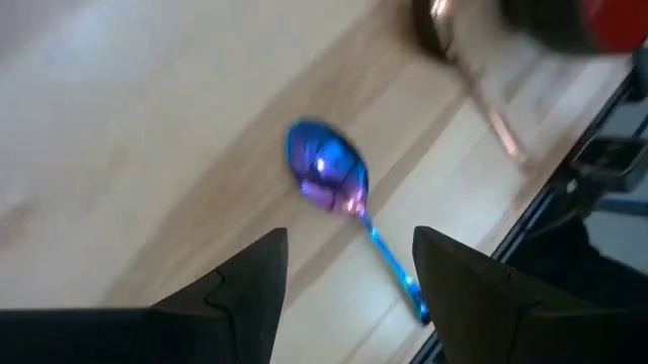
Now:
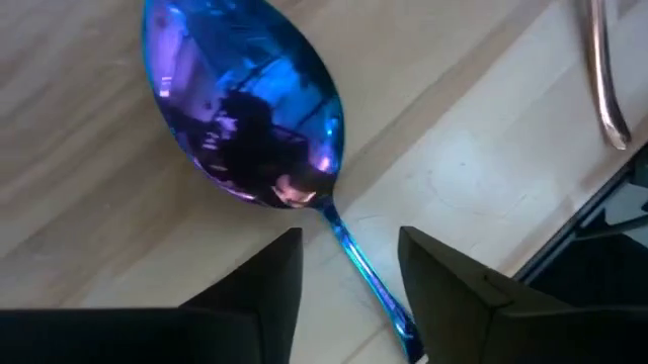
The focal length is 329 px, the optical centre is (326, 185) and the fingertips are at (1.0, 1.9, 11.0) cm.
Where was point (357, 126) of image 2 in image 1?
[375, 170]
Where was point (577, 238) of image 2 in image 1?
[526, 235]
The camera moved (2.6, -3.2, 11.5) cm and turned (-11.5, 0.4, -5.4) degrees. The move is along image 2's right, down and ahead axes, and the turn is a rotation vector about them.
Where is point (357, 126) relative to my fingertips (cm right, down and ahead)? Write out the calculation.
In image 1: (375, 170)
Lens distortion: small
Corrected for the turn = (375, 170) rotated by (11.5, -0.4, 5.4) degrees = (378, 107)
Parallax in x = 378 − 357 = 21 px
Pixels from centre = 378 − 326 = 52 px
Depth = (focal length × move right − pixels from centre × move ahead) ÷ parallax = (329 × 2.6 − 52 × 11.5) ÷ 21 = (855.4 − 598) ÷ 21 = 257.4 ÷ 21 = 12.3 cm
Right of the camera = (x − centre x) × depth ÷ focal length = (357 − 326) × 12.3 ÷ 329 = 1.2 cm
Down from the camera = (y − centre y) × depth ÷ focal length = (126 − 185) × 12.3 ÷ 329 = -2.2 cm
From the fingertips = (right, down, depth) − fingertips = (1.2, -2.2, 12.3) − (1.0, 1.9, 11.0) = (0.2, -4.1, 1.3) cm
Would the fingertips close on that exact spot? no
